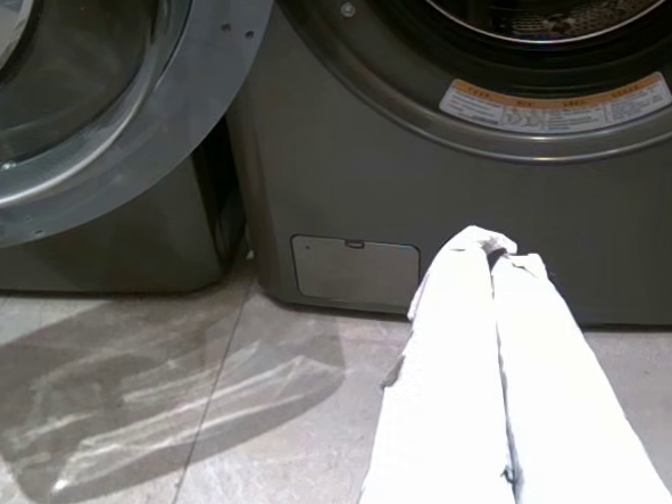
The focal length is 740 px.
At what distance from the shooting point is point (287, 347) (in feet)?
3.170

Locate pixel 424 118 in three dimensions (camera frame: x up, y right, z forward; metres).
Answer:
(0.141, 0.096, 0.795)

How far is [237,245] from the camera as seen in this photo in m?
1.084

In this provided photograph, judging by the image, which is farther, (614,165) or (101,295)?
(101,295)

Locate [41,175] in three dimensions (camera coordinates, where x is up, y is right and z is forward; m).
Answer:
(0.068, -0.264, 0.717)

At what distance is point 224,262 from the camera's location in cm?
104.8

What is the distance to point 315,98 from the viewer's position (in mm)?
815

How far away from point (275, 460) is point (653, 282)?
0.507 m

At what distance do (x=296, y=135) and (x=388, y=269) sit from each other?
211mm

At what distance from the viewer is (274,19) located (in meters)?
0.766

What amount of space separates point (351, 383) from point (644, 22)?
1.716 ft

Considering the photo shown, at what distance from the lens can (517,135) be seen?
2.595 feet

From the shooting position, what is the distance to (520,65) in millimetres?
766

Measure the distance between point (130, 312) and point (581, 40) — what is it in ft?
2.207

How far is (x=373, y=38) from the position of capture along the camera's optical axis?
764 millimetres

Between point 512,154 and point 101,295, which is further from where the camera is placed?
point 101,295

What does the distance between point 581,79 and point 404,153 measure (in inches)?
7.99

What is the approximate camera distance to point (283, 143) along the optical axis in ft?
2.848

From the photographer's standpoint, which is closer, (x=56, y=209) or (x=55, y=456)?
(x=56, y=209)

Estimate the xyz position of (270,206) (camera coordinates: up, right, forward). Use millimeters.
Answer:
(55, -78, 932)

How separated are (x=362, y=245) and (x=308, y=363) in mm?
164
